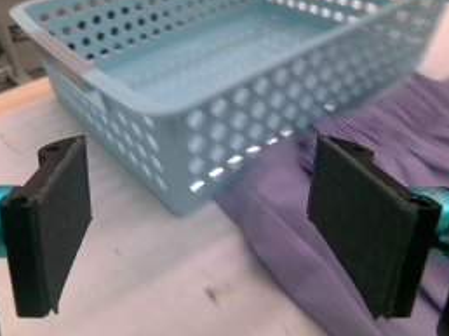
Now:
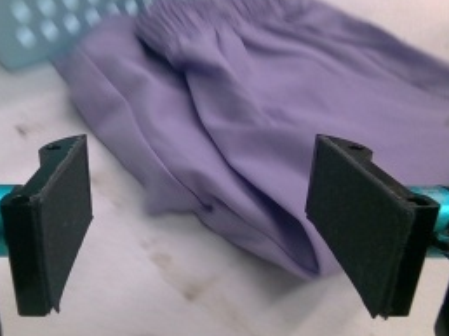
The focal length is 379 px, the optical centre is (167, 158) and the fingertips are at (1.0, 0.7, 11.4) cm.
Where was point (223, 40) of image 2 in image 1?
[408, 170]
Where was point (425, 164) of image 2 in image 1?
out of view
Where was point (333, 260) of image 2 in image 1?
out of view
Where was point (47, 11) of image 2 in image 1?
[217, 157]
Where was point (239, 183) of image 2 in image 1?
out of view
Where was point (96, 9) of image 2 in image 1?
[258, 143]
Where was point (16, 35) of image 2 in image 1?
[188, 185]
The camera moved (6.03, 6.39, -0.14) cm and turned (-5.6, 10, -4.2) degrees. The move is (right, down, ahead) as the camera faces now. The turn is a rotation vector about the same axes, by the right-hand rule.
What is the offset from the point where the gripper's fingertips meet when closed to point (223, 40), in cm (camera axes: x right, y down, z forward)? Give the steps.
Same point in image 1: (408, 170)
Lens distortion: small
With the camera's turn undone = (408, 170) rotated by (5.6, -10, 4.2) degrees = (324, 147)
Disparity in y = 147 − 40 = 107 px
Pixels from centre = 147 − 158 = -11 px
Depth = (focal length × move down − pixels from centre × move ahead) ÷ disparity = (379 × 6.39 − (-11) × (-0.14)) ÷ 107 = (2421.81 − 1.54) ÷ 107 = 2420.27 ÷ 107 = 22.6 cm
Right of the camera = (x − centre x) × depth ÷ focal length = (223 − 167) × 22.6 ÷ 379 = 3.3 cm
Down from the camera = (y − centre y) × depth ÷ focal length = (40 − 158) × 22.6 ÷ 379 = -7.0 cm
Offset = (right, down, depth) − fingertips = (3.3, -7.0, 22.6) − (1.0, 0.7, 11.4) = (2.3, -7.7, 11.2) cm
Between the fingers? no
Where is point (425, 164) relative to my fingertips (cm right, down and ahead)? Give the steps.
Same point in image 1: out of view, so can't triangulate
Depth by eye ≈ 19.0 cm
Right of the camera ≈ 13.1 cm
Down from the camera ≈ 0.3 cm
Offset = (right, down, depth) − fingertips = (13.1, 0.3, 19.0) − (1.0, 0.7, 11.4) = (12.1, -0.4, 7.6) cm
Between the fingers? no
